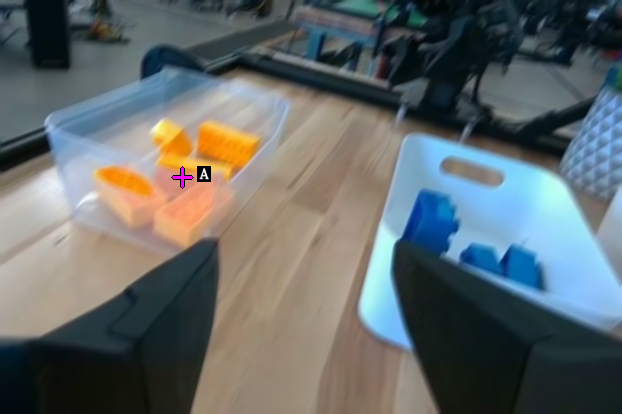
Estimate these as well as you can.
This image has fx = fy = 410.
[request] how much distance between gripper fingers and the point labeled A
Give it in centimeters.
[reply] 17.2
